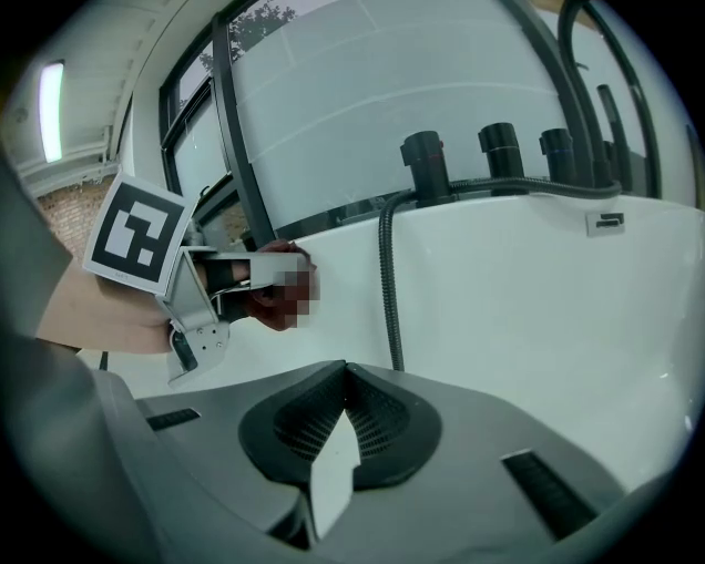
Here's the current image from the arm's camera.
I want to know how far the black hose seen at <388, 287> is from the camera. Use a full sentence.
Along the camera's viewing axis, the black hose seen at <388, 287> is 0.160 m out.

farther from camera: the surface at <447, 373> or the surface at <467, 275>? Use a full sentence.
For the surface at <447, 373> versus the surface at <467, 275>, the deeper object is the surface at <447, 373>.

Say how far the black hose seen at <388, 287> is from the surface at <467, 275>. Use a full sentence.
Measured in 3D, the distance from the black hose seen at <388, 287> to the surface at <467, 275> is 0.082 m.

